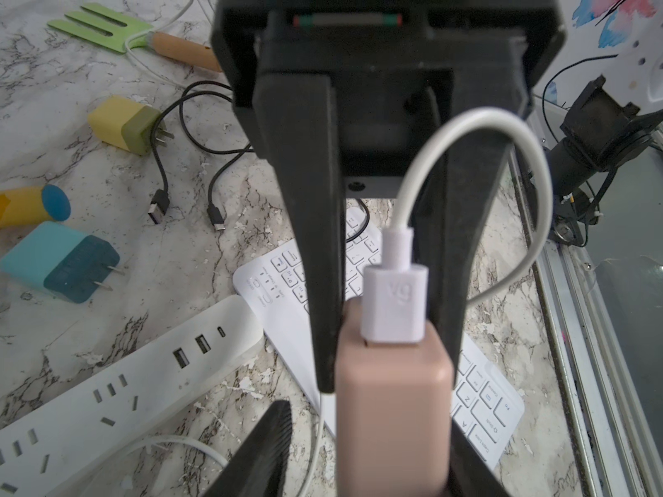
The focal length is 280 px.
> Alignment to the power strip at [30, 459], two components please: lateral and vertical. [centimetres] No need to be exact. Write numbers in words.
left seventeen centimetres, then down six centimetres
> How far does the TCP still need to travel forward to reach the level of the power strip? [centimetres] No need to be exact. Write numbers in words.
two centimetres
